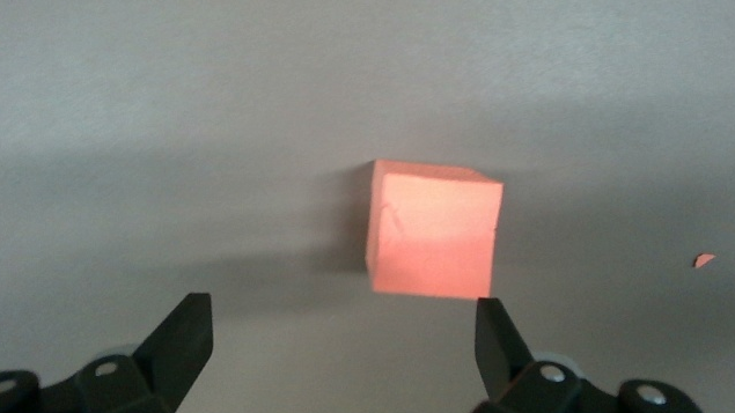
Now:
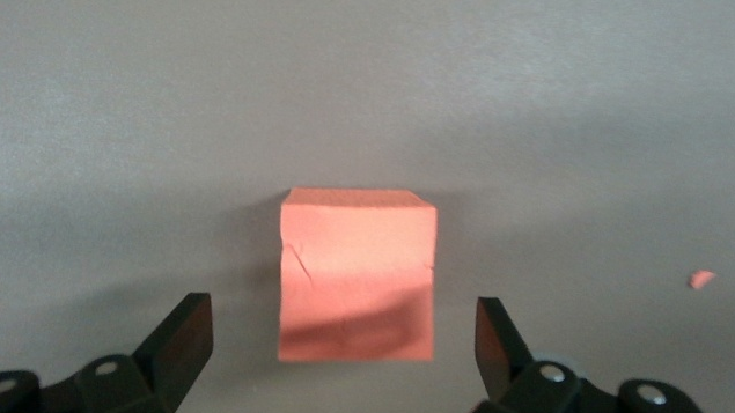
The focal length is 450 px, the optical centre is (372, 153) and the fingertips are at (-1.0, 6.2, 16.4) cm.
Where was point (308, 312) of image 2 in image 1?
[397, 258]
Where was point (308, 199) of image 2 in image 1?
[397, 170]
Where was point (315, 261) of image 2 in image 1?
[405, 219]
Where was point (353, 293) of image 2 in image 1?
[433, 246]
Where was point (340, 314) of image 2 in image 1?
[422, 261]
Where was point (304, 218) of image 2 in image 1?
[399, 184]
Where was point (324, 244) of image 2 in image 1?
[413, 206]
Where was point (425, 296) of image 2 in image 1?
[488, 253]
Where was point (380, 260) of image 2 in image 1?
[455, 222]
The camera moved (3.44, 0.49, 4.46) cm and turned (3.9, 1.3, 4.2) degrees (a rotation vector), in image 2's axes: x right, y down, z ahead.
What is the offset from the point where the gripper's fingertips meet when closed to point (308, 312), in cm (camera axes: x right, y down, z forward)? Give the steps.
Same point in image 1: (397, 258)
Lens distortion: small
With the camera's turn undone = (397, 258) rotated by (-3.9, -1.3, -4.2) degrees = (396, 289)
Parallax in x = 396 - 308 = 88 px
Pixels from centre = 396 - 372 = 24 px
Depth = (focal length · move right - pixels from centre · move ahead) / parallax = (450 · 3.44 - 24 · 4.46) / 88 = (1548 - 107.04) / 88 = 1440.96 / 88 = 16.4 cm
Right of the camera = (x - centre x) · depth / focal length = (308 - 372) · 16.4 / 450 = -2.3 cm
Down from the camera = (y - centre y) · depth / focal length = (312 - 153) · 16.4 / 450 = 5.8 cm
Offset = (right, down, depth) - fingertips = (-2.3, 5.8, 16.4) - (-1.0, 6.2, 16.4) = (-1.3, -0.4, 0.0) cm
Would closing now pinch that exact spot? yes
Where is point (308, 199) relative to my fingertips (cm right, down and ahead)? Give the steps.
Same point in image 1: (397, 170)
Lens distortion: small
With the camera's turn undone = (397, 170) rotated by (-3.9, -1.3, -4.2) degrees = (389, 199)
Parallax in x = 389 - 308 = 81 px
Pixels from centre = 389 - 372 = 17 px
Depth = (focal length · move right - pixels from centre · move ahead) / parallax = (450 · 3.44 - 17 · 4.46) / 81 = (1548 - 75.82) / 81 = 1472.18 / 81 = 18.2 cm
Right of the camera = (x - centre x) · depth / focal length = (308 - 372) · 18.2 / 450 = -2.6 cm
Down from the camera = (y - centre y) · depth / focal length = (199 - 153) · 18.2 / 450 = 1.9 cm
Offset = (right, down, depth) - fingertips = (-2.6, 1.9, 18.2) - (-1.0, 6.2, 16.4) = (-1.6, -4.3, 1.8) cm
Would closing now pinch that exact spot? no
